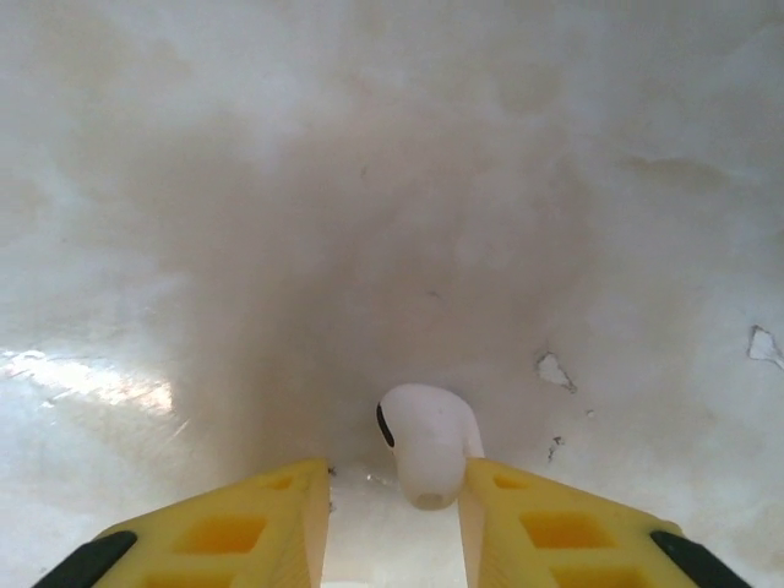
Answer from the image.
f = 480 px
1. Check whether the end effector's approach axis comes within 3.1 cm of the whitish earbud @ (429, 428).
Yep.
